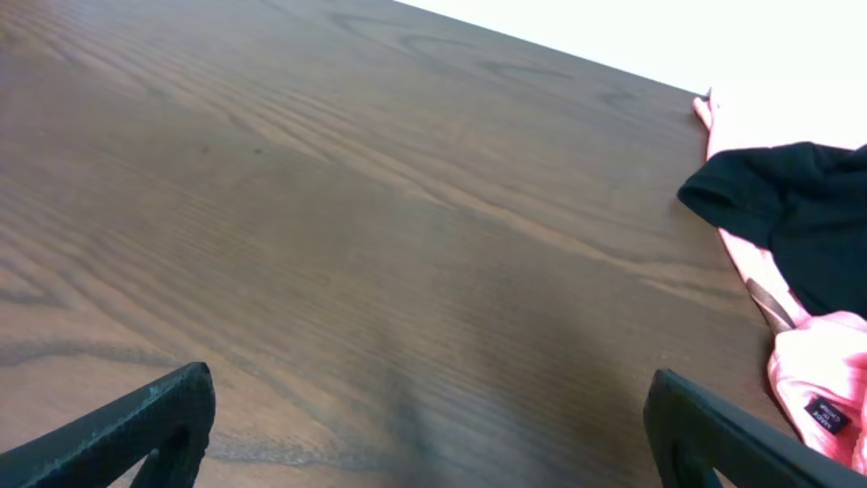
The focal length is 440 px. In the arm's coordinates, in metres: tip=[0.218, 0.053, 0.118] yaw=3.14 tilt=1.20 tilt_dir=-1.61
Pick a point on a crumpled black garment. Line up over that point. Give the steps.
Crumpled black garment: pixel (799, 204)
Spot straight below the gripper: below the image
Error right in the image ≈ 0.294 m
Error up in the image ≈ 0.215 m
Image right, in the arm's axes = (cos(yaw), sin(yaw)) = (cos(3.14), sin(3.14)) = (-1.000, 0.002)
Image up, in the arm's axes = (-sin(yaw), cos(yaw)) = (-0.002, -1.000)
Move = error right × image right + error up × image up = 0.294 × (-1.000, 0.002) + 0.215 × (-0.002, -1.000) = (-0.294, -0.214) m
New position = tip + move = (0.218, 0.053) + (-0.294, -0.214) = (-0.076, -0.161) m
Length of the move = √((-0.294)² + (-0.214)²) = 0.364 m
Lined up to begin with (within 0.02 m)? 0.364 ≥ 0.02, so no
